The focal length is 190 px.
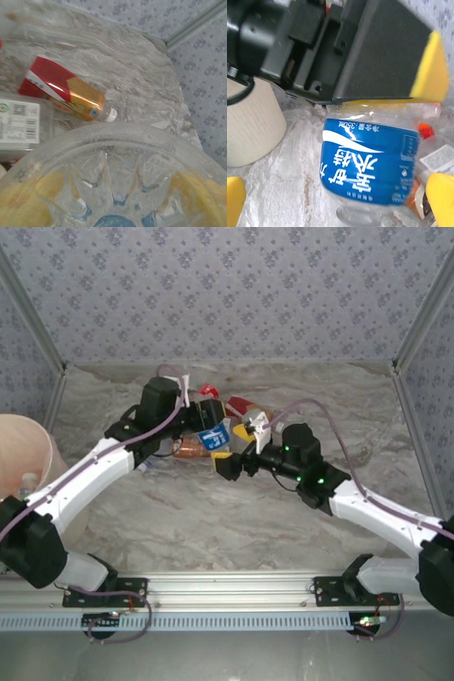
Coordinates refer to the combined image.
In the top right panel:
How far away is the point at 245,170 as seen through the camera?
0.462m

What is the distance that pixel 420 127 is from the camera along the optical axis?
394 mm

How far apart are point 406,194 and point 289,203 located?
317 millimetres

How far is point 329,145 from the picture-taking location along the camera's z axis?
0.381 feet

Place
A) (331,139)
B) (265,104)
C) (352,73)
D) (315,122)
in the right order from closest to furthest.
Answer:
1. (352,73)
2. (331,139)
3. (265,104)
4. (315,122)

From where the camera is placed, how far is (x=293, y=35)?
8.7 centimetres

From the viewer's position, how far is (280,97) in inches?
27.26

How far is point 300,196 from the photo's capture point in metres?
0.370

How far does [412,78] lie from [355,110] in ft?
0.123

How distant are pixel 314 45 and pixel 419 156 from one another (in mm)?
293

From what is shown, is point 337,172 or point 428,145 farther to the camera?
point 428,145

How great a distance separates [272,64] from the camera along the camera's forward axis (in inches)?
3.40

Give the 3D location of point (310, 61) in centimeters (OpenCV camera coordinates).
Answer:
(-1.5, -2.6, 9.2)

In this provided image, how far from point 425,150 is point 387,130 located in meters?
0.261

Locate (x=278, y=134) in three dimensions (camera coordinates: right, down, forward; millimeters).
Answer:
(-174, 59, 510)

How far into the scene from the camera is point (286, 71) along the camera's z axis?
3.52 inches

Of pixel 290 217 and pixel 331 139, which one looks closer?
pixel 331 139
